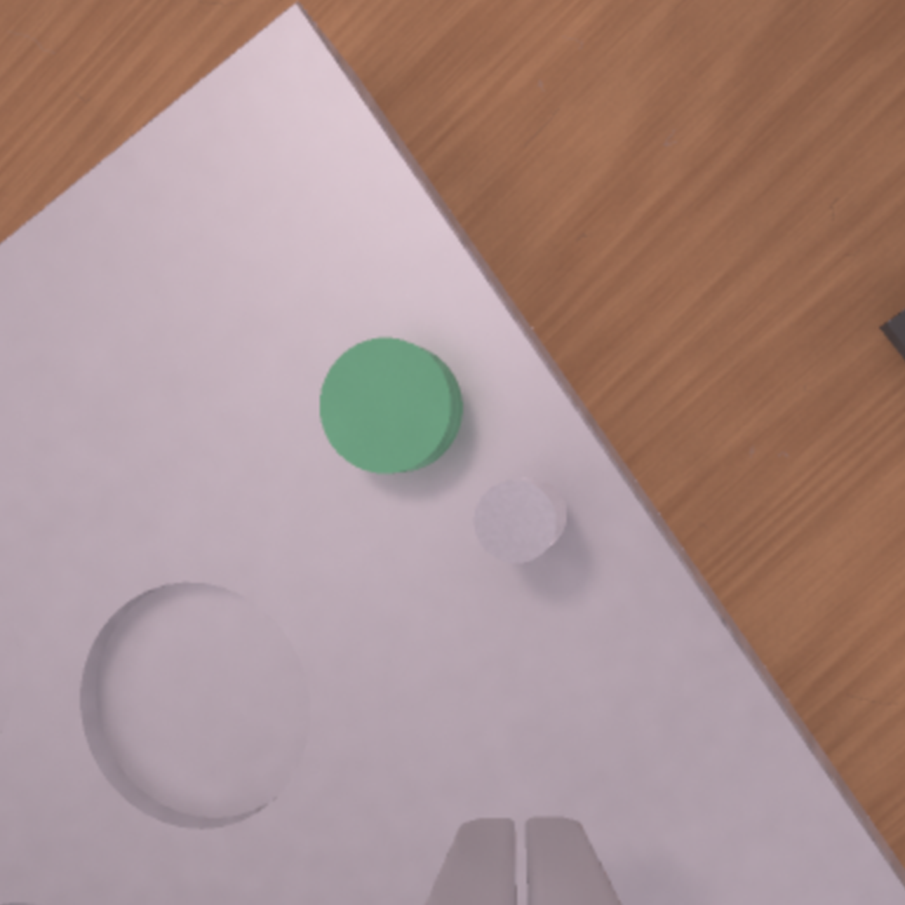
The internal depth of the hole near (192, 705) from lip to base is 0.004 metres.
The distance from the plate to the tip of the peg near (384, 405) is 0.008 metres.
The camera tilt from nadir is 13 deg.
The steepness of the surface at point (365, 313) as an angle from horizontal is 0 deg.
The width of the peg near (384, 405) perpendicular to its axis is 0.019 metres.
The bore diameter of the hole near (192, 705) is 0.039 metres.
